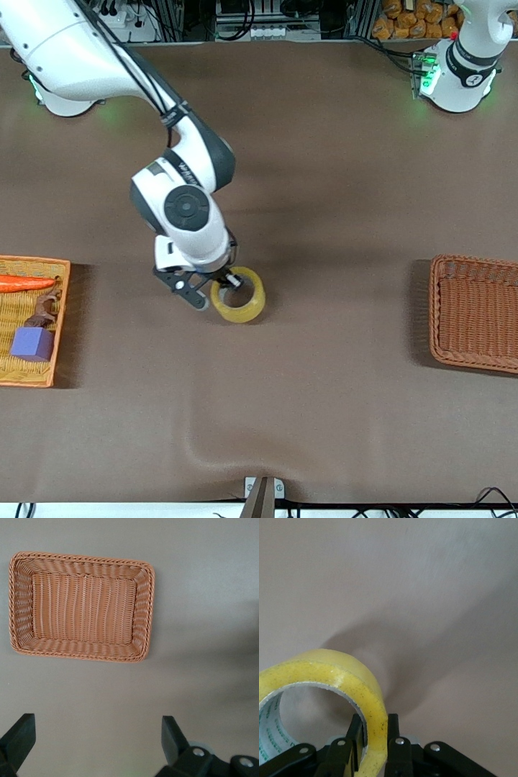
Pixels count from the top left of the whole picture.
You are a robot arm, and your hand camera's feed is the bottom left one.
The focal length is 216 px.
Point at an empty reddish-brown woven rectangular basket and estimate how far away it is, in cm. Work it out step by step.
Position in the image: (81, 606)
Opposite edges: (9, 602), (152, 612)
Span in pixels = √((152 − 9)² + (612 − 602)²) = 143 px
Actual span ≈ 34.5 cm
Distance from the camera = focal length × actual span / span in pixels = 216 × 34.5 / 143 = 52.1 cm
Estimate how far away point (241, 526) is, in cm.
54.9
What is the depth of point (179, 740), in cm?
11.8
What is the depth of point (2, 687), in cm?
61.3
